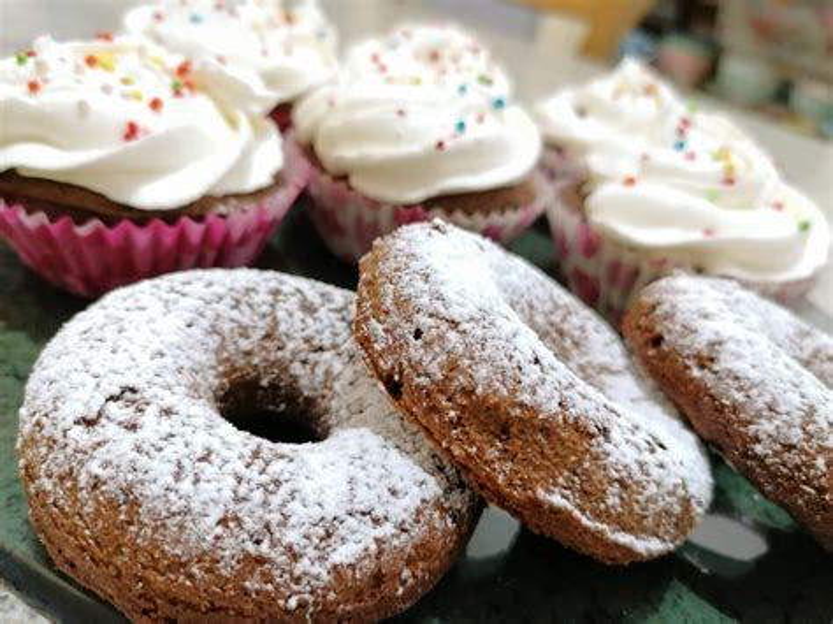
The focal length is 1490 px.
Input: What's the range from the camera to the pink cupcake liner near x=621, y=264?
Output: 387 mm
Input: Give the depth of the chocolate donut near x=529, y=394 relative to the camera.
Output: 287 mm
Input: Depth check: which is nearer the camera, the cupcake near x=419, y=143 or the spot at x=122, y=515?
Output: the spot at x=122, y=515
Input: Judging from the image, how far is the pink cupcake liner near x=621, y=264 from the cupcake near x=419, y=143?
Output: 61 mm
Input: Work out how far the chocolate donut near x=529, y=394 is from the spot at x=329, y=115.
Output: 134 mm
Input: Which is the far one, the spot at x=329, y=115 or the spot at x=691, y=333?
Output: the spot at x=329, y=115
